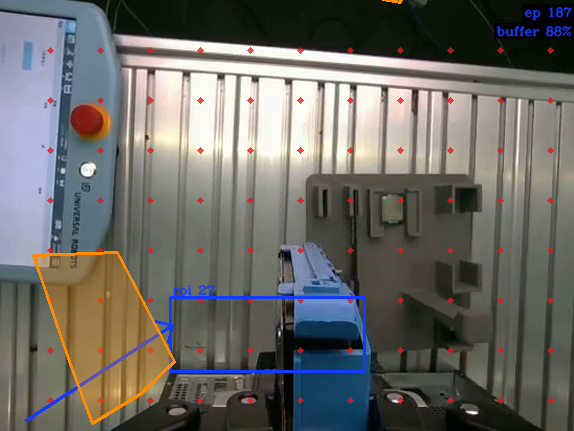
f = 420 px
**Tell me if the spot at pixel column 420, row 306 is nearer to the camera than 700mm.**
Yep

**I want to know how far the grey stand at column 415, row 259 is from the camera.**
About 513mm

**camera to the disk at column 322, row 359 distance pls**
About 114mm

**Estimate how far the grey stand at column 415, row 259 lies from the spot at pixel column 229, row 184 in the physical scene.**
About 245mm

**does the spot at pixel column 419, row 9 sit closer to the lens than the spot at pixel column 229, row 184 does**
Nope

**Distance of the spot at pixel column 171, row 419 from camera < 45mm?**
Nope

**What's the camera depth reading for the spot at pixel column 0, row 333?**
About 469mm

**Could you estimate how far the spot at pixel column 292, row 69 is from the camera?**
About 498mm

